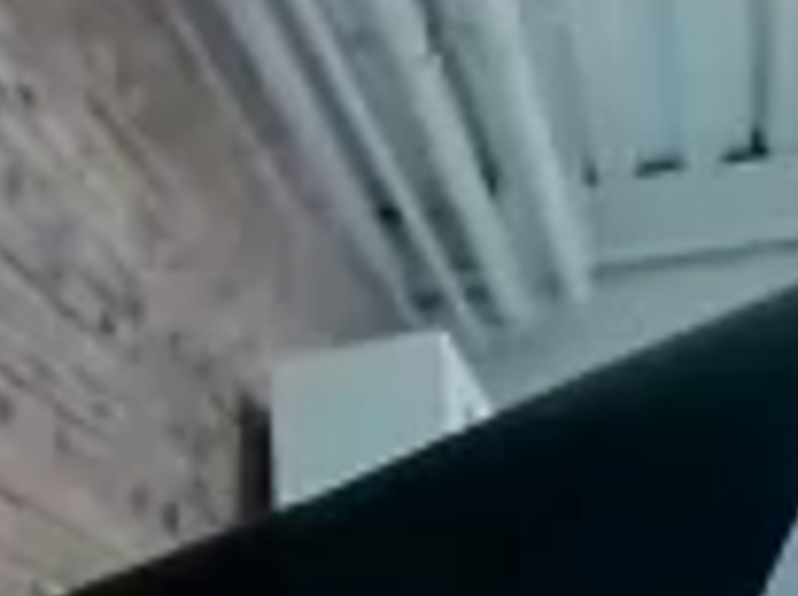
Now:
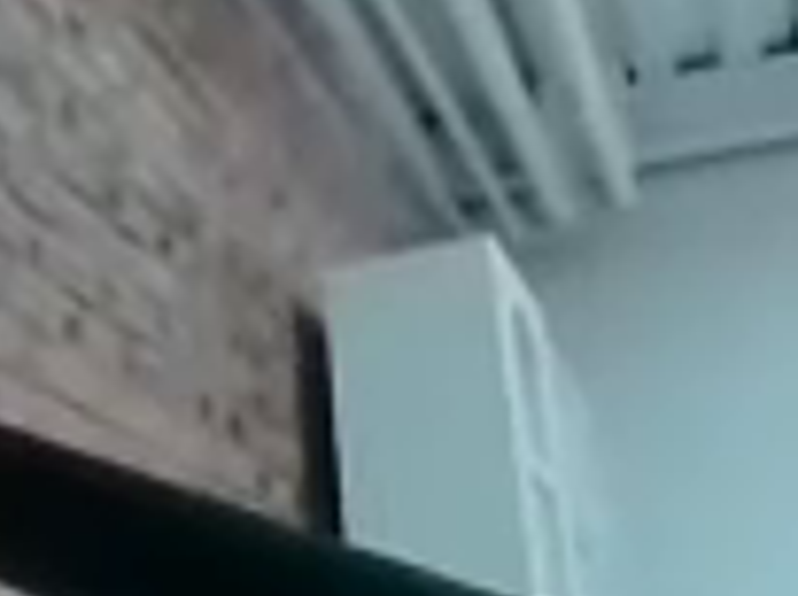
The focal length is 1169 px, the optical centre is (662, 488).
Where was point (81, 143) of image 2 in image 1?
[24, 217]
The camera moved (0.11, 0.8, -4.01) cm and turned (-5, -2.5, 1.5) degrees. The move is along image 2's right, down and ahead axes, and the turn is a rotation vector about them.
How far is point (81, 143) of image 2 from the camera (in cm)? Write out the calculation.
Same point in image 1: (24, 217)
Lens distortion: too large to triangulate
Depth by eye ≈ 116.2 cm
